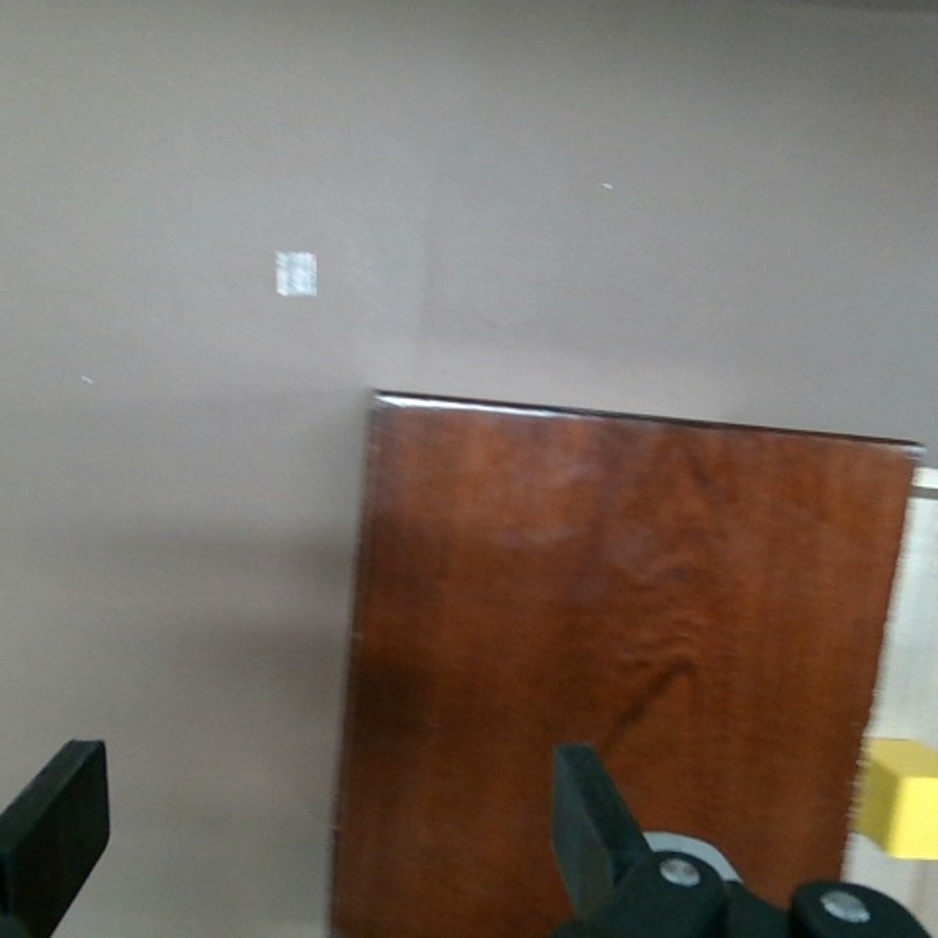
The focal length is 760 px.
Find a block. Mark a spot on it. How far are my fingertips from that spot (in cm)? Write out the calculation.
Where the fingertips would meet: pixel (330, 763), depth ~ 16.4 cm
Block: pixel (919, 804), depth ~ 42.3 cm
Ahead = object depth - fingertip depth = 42.3 - 16.4 = 25.9 cm
Right of the fingertips ~ 31.5 cm
Down from the fingertips ~ 12.2 cm
Total distance = sqrt(ahead**2 + right**2 + down**2) = sqrt(25.9**2 + 31.5**2 + 12.2**2) = 42.6 cm
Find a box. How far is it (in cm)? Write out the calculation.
Position in the image: (606, 663)
Opposite edges: (351, 663), (871, 711)
Size in pixels = sqrt((871 - 351)**2 + (711 - 663)**2) = 522 px
True size ~ 25.4 cm
Depth = focal length * true size / size in pixels = 760 * 25.4 / 522 = 37.0 cm
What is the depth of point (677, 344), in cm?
55.2
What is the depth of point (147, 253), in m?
0.530
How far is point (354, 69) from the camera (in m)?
0.520
